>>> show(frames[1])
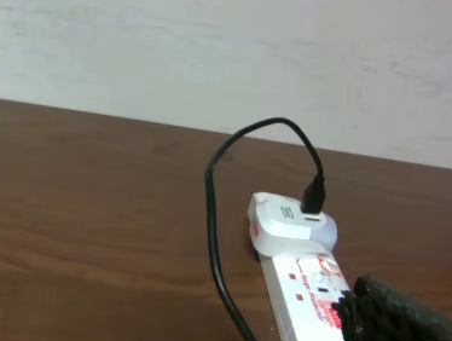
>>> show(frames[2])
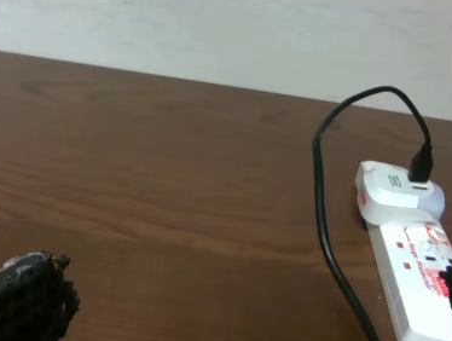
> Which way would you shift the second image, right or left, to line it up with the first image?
Left
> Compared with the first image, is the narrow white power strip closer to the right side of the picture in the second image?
Yes
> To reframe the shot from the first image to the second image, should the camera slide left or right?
Left
